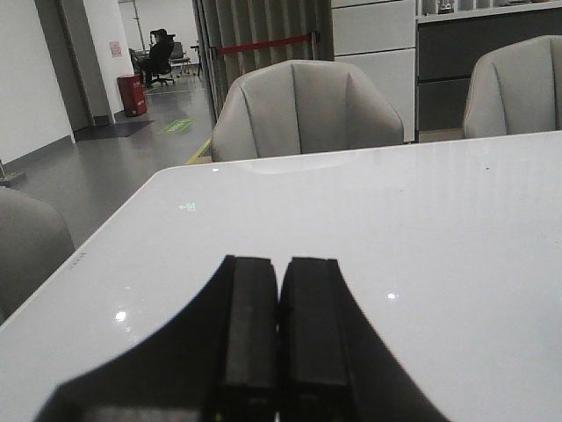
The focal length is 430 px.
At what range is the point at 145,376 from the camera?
0.211ft

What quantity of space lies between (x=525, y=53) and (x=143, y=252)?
38.51 inches

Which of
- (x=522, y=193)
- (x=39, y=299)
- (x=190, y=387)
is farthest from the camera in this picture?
(x=522, y=193)

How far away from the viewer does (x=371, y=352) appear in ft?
0.255

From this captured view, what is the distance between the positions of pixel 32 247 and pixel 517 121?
3.440 ft

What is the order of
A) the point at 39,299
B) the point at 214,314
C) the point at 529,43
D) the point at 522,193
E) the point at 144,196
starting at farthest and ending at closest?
the point at 529,43, the point at 144,196, the point at 522,193, the point at 39,299, the point at 214,314

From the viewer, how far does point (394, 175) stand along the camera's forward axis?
74.0 cm

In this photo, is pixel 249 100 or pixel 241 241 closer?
pixel 241 241

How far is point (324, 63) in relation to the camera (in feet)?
3.900

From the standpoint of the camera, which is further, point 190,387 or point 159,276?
point 159,276

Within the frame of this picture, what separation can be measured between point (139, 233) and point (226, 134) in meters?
0.494

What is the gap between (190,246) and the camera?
57.8 cm

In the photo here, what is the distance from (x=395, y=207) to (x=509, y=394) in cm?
33.2

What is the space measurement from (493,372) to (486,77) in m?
0.862

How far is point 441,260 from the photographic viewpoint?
476 mm

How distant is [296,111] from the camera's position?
120.0 centimetres

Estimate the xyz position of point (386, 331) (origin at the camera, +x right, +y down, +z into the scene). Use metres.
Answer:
(0.092, 0.122, 0.380)

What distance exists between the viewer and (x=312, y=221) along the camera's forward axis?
609mm

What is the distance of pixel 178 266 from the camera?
53.0 centimetres

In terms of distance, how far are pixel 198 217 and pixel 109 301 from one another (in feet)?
0.713

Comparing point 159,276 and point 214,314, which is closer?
point 214,314

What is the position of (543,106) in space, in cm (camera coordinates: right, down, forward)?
(61.9, -20.0, 102.8)

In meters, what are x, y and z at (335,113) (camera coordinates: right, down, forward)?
(0.143, -0.209, 1.159)
